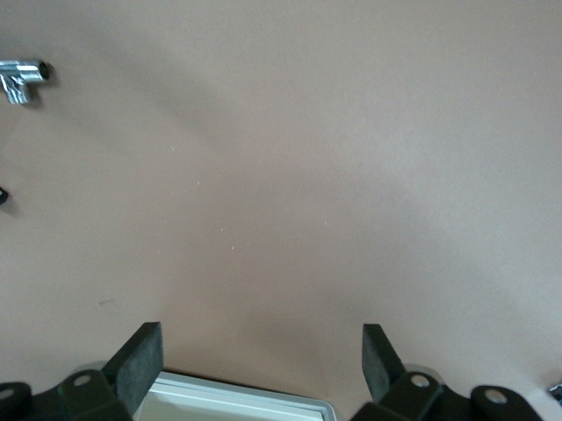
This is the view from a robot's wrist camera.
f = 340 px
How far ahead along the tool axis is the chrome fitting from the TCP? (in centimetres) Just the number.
14.8
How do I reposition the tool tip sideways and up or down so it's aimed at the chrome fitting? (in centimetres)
left 22.0; up 16.8
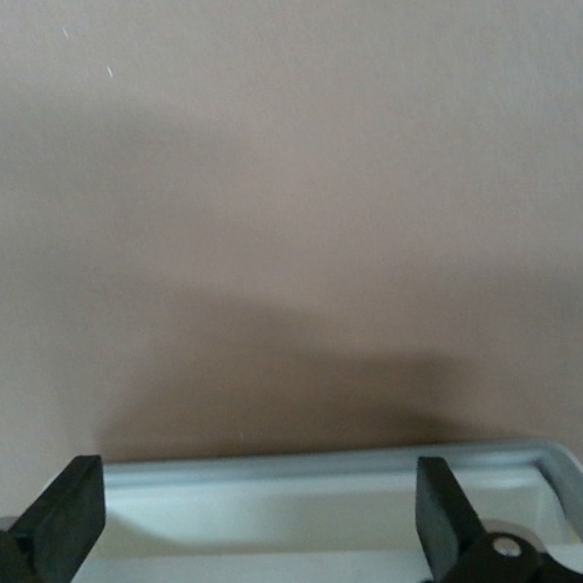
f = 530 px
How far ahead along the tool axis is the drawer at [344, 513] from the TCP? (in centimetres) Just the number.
11.6
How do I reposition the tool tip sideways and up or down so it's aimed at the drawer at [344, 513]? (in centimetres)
right 3.8; down 7.0
